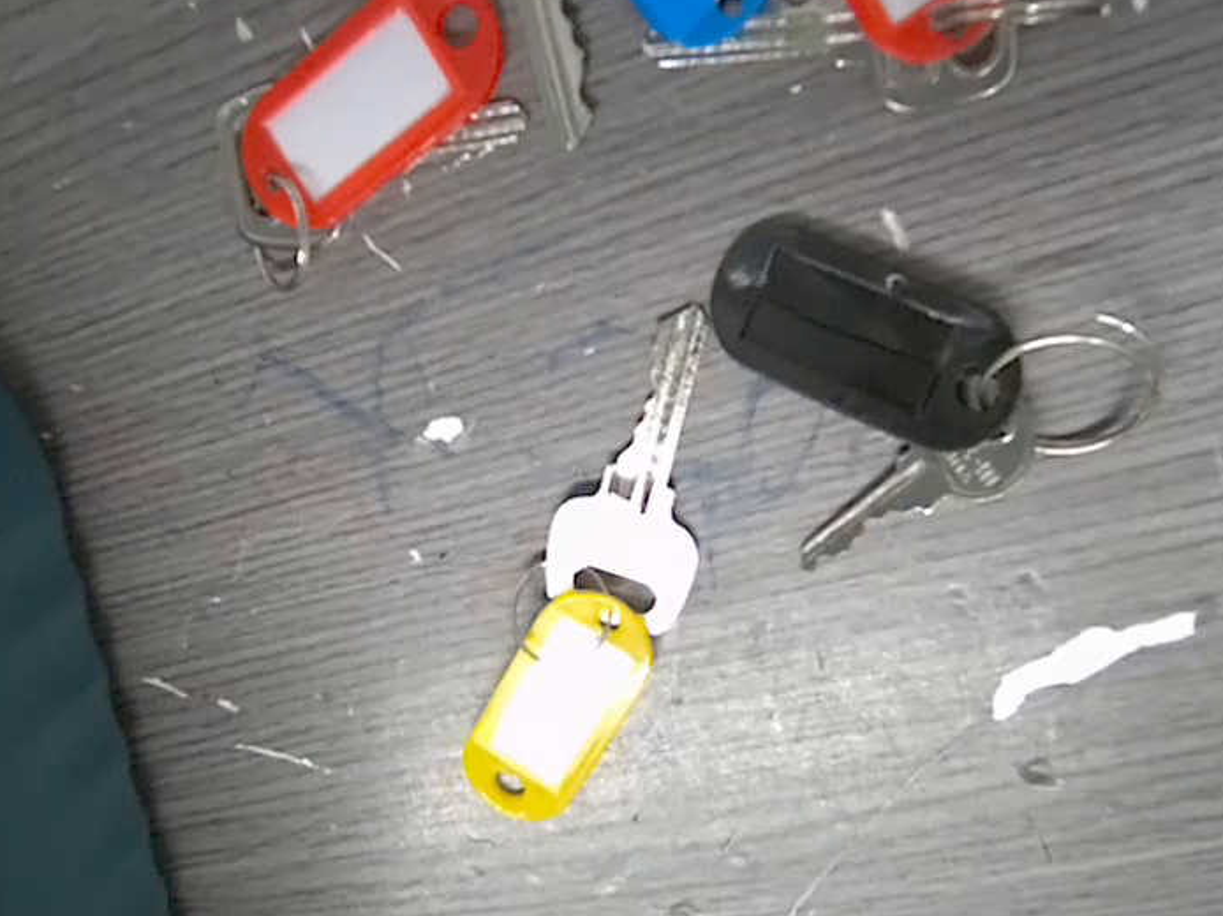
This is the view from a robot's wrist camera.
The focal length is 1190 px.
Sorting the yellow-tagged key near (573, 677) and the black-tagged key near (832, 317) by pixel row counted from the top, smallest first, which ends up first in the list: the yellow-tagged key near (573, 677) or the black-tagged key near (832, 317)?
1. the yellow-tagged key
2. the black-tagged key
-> 2.
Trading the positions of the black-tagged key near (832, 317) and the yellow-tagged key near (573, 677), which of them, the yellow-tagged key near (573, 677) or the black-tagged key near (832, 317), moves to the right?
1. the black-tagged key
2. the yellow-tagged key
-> 2.
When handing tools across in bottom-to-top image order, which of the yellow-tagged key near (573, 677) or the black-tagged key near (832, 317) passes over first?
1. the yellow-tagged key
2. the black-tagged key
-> 1.
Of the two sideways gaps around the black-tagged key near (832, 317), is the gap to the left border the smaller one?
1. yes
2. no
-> 2.
